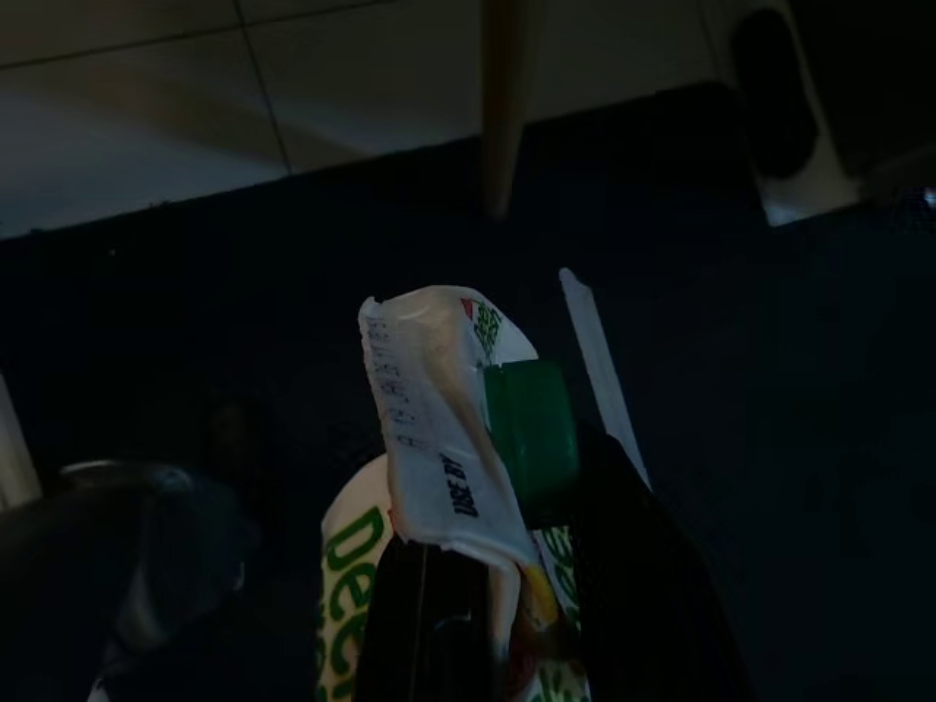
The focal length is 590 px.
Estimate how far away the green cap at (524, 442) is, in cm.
8.6
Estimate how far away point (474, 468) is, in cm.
7.4
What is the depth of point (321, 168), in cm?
68.5
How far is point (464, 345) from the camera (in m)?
0.091
